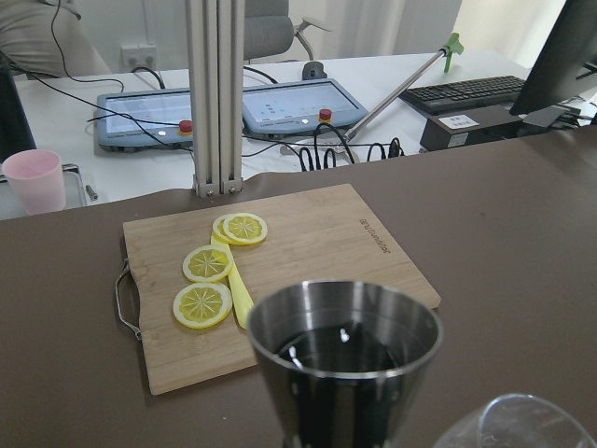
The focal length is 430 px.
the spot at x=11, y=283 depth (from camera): 19.1 in
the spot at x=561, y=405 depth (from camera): 17.2 in
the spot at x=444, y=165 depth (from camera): 29.9 in
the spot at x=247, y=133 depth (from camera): 37.6 in
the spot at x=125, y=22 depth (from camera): 85.8 in
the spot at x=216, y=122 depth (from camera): 21.9 in
